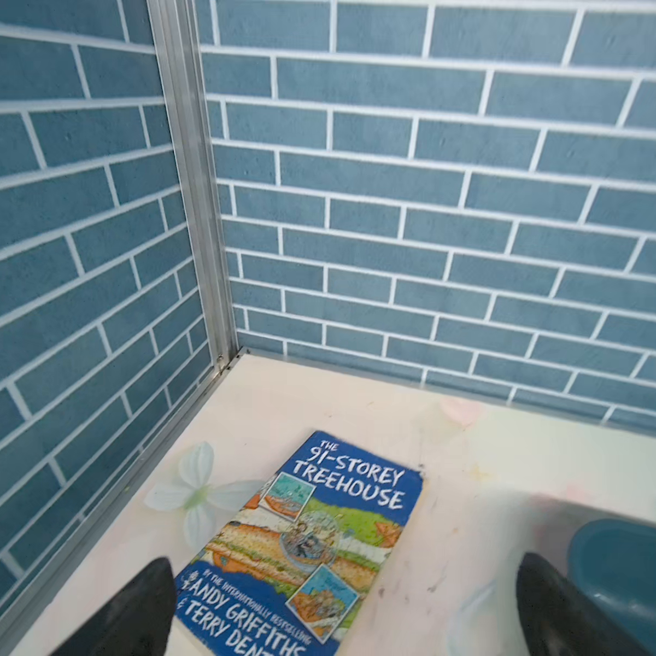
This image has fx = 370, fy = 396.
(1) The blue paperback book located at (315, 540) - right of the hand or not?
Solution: No
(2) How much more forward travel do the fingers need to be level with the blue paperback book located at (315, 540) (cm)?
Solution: 14.1 cm
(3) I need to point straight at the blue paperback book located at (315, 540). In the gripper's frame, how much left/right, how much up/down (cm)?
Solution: Left 2.5 cm / down 18.0 cm
